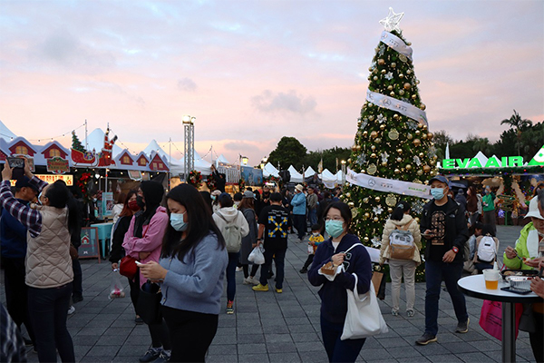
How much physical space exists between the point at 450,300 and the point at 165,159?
62.0 feet

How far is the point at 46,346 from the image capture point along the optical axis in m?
3.31

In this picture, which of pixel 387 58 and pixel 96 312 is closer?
pixel 96 312

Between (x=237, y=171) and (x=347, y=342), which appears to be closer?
(x=347, y=342)

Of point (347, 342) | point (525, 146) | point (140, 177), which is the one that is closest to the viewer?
point (347, 342)

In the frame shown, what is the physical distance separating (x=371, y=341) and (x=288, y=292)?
2612 millimetres

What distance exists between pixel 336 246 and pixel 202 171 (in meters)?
20.8

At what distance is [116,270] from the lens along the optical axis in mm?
5773

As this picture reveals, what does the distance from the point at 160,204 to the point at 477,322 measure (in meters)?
4.45

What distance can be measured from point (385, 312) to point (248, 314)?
2.05 meters

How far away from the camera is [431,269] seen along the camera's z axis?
15.7ft

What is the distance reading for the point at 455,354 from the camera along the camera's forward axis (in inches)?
170

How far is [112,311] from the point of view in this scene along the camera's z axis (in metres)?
5.97

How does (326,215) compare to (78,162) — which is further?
(78,162)

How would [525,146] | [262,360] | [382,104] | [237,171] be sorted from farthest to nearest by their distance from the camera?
[525,146], [237,171], [382,104], [262,360]

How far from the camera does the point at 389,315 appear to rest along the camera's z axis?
5.77 m

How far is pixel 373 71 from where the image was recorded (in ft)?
26.8

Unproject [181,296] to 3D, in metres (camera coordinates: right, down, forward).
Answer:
(-0.59, 0.75, 2.57)

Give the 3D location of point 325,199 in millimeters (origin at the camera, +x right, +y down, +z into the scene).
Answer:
(1963, 654, 14633)

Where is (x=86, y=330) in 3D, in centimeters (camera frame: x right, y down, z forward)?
(-242, 195, 516)

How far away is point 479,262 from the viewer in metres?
7.77

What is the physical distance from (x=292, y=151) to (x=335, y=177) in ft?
134

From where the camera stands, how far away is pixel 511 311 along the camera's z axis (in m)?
3.09
